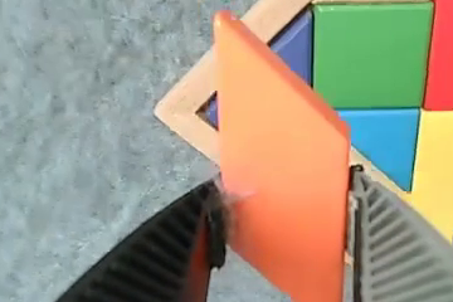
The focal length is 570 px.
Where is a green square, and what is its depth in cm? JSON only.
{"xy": [369, 47], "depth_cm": 17.4}
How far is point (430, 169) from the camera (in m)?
0.19
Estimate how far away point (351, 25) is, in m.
0.17
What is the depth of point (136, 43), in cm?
18.4
